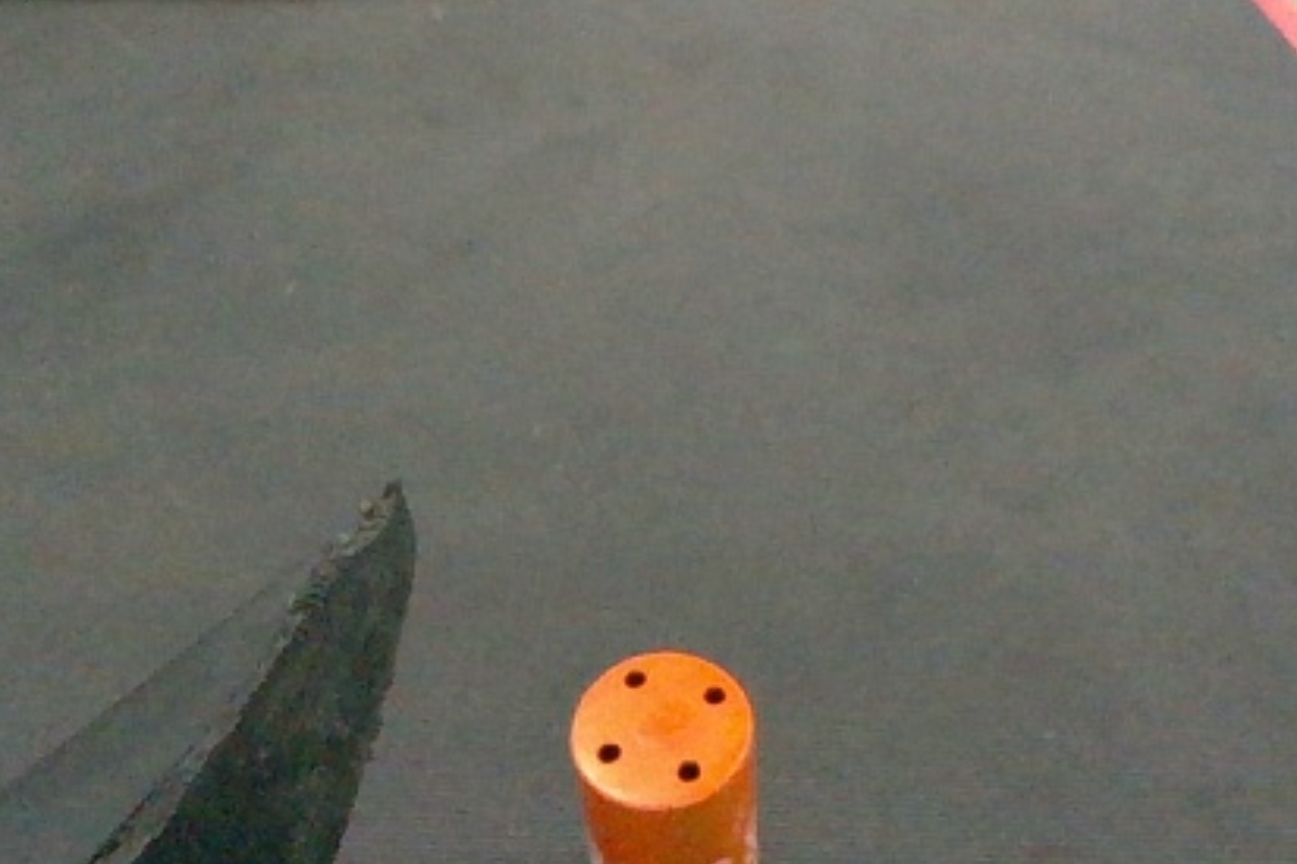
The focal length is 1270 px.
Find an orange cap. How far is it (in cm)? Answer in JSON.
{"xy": [670, 812], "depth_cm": 29.3}
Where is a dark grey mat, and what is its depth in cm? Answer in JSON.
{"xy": [780, 212], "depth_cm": 71.2}
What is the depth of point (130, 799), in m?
0.069
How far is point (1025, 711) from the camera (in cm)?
41.0
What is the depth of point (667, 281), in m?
0.647
